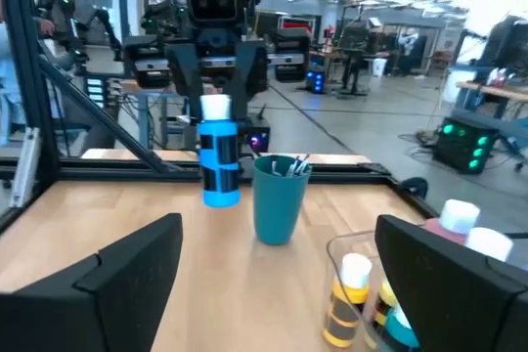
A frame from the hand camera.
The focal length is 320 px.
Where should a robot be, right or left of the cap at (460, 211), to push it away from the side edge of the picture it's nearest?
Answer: Right
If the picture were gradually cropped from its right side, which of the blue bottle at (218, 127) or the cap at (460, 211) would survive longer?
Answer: The blue bottle
